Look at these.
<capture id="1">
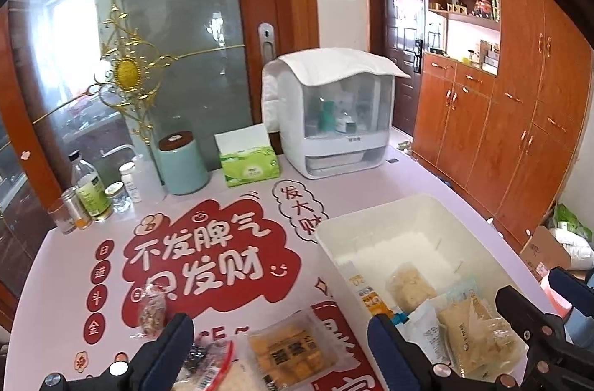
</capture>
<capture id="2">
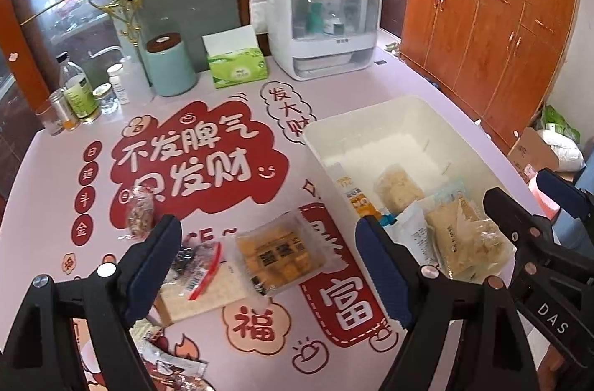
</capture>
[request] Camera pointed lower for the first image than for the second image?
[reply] no
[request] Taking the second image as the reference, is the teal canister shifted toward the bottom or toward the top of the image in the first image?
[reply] toward the bottom
